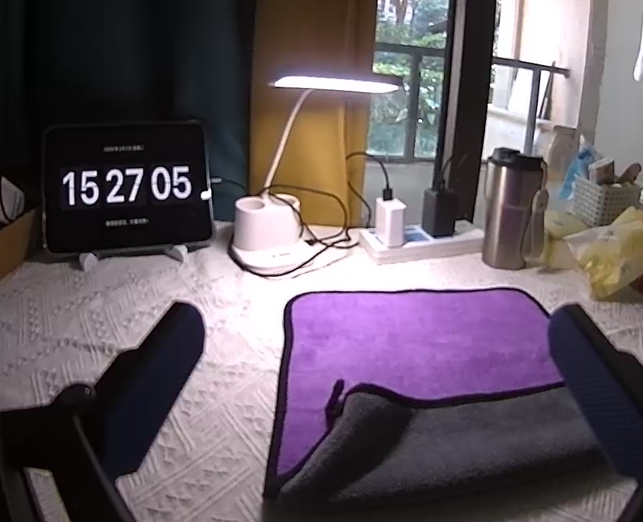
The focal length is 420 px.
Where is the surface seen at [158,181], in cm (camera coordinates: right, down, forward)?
(-22.9, -10.3, 54.2)

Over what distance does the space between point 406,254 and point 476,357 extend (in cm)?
22.3

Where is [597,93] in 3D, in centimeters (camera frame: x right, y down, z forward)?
(159.9, -92.8, 187.4)

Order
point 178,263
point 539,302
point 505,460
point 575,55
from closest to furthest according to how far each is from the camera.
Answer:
1. point 505,460
2. point 539,302
3. point 178,263
4. point 575,55

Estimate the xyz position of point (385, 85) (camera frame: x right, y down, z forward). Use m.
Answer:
(0.067, -0.186, 0.412)

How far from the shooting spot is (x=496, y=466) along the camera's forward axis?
23.7cm

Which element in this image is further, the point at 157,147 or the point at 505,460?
the point at 157,147

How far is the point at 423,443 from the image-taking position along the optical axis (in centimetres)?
27.5

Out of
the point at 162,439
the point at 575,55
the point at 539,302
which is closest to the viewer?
the point at 162,439

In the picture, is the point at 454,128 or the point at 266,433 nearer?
the point at 266,433

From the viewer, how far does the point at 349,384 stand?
1.139 feet

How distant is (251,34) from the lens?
19.72 inches

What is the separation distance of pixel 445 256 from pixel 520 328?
196 millimetres

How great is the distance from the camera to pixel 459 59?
629 mm

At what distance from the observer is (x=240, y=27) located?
0.494 meters

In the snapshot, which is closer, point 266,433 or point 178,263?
point 266,433

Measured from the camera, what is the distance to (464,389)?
0.336 meters

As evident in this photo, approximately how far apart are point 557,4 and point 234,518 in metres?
2.852

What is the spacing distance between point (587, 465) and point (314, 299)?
33.1 cm

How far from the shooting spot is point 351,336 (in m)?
0.412

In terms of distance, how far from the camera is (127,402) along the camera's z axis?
79mm

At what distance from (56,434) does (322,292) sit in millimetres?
426

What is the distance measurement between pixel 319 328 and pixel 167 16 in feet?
1.501
